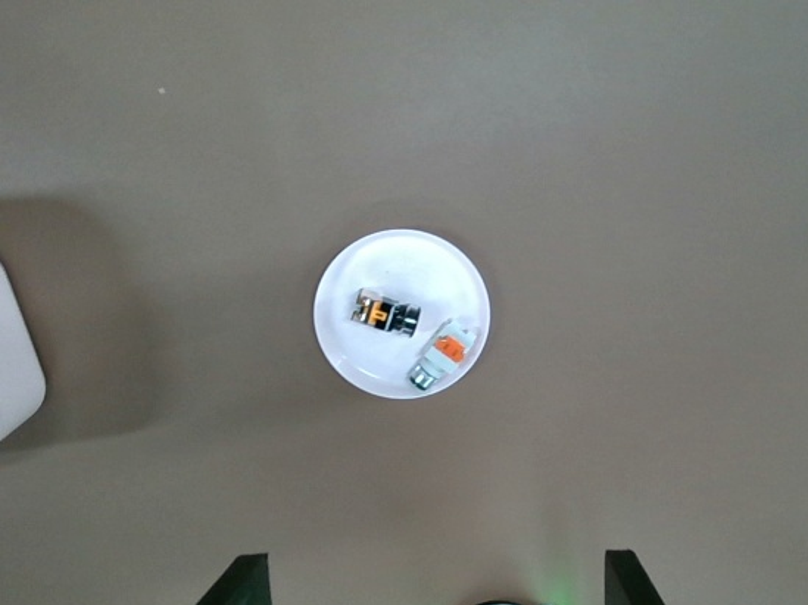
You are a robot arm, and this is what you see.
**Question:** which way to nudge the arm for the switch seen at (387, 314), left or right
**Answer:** In the photo, the switch seen at (387, 314) is found to the left of the gripper.

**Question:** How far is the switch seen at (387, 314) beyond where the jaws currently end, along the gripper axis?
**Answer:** In the pointing direction, the distance still to close between the jaws and the switch seen at (387, 314) is 42.6 centimeters.

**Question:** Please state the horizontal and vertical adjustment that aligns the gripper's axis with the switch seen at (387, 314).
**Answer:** To line the gripper up with the switch seen at (387, 314) in its own frame, it should move 7.3 centimeters to the left and 5.3 centimeters up.

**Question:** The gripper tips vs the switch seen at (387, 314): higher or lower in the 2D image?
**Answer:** The gripper tips are lower in the 2D image.

